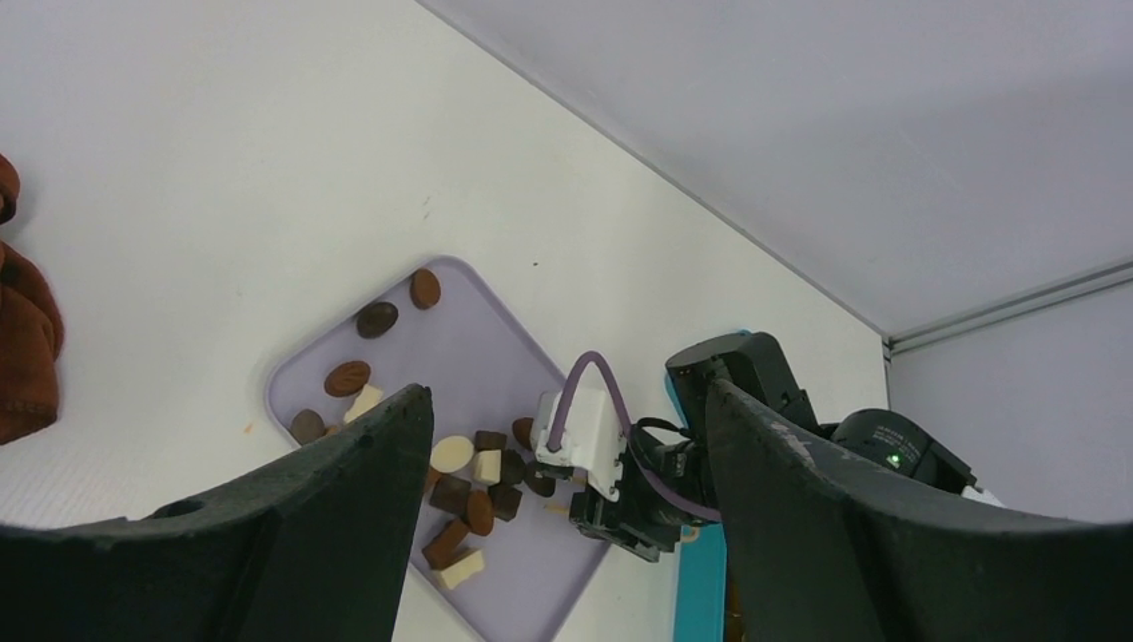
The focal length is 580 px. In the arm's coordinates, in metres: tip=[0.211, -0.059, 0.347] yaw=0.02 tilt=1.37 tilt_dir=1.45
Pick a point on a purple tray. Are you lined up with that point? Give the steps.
Purple tray: pixel (458, 348)
Going straight down, the gripper lands at: (304, 522)
Error right in the image ≈ 0.102 m
Error up in the image ≈ 0.155 m
Image right, in the arm's axes = (cos(yaw), sin(yaw)) = (cos(0.02), sin(0.02)) = (1.000, 0.020)
Image up, in the arm's axes = (-sin(yaw), cos(yaw)) = (-0.020, 1.000)
Move = error right × image right + error up × image up = 0.102 × (1.000, 0.020) + 0.155 × (-0.020, 1.000) = (0.099, 0.157) m
Target = tip + move = (0.211, -0.059) + (0.099, 0.157) = (0.310, 0.098) m
Length of the move = √(0.099² + 0.157²) = 0.186 m
Lined up (within 0.02 m)? 0.186 ≥ 0.02, so no
